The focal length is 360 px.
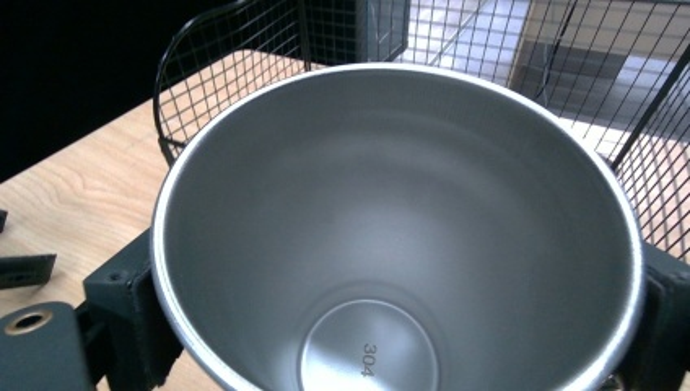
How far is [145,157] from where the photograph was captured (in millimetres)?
406

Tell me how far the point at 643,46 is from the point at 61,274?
66.17 inches

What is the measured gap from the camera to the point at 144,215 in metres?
0.34

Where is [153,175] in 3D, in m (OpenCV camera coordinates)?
(-0.207, -0.022, 0.383)

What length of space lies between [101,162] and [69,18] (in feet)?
2.61

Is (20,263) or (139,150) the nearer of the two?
(20,263)

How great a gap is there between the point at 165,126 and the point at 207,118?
0.174 ft

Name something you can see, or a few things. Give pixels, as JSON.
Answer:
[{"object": "cup", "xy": [391, 237]}]

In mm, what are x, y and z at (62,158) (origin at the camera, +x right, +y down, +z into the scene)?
(-331, -43, 413)

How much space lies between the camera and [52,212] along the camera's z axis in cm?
35.0

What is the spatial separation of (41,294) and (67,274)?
0.02 meters

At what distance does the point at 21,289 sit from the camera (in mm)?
289

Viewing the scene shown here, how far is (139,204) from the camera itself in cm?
35.2

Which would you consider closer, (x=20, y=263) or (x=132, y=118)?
(x=20, y=263)

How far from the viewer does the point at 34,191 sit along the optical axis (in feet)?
1.23

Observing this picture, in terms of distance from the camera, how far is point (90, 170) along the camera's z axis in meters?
0.40

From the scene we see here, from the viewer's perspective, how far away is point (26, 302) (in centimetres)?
28.0

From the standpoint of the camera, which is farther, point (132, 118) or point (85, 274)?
point (132, 118)
